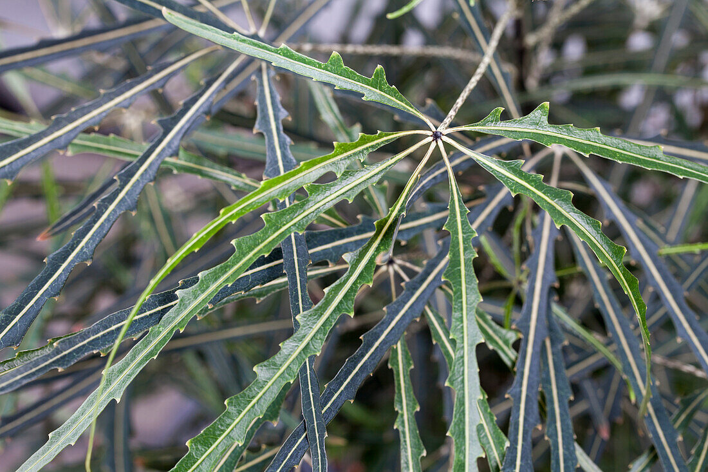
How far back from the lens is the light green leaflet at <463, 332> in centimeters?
23.8

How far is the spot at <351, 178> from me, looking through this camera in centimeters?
24.3

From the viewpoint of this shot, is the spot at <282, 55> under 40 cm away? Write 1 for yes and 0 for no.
1

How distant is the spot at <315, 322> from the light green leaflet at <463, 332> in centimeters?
5.8

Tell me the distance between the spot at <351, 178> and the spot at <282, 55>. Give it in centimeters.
5.4

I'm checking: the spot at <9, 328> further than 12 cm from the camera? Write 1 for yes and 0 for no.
1

